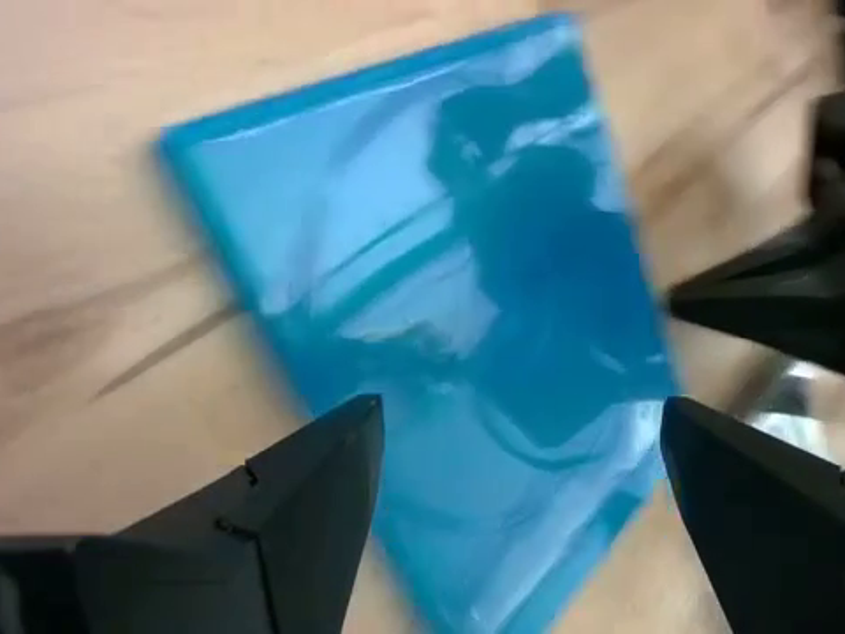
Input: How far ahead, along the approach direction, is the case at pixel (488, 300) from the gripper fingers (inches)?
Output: 2.8
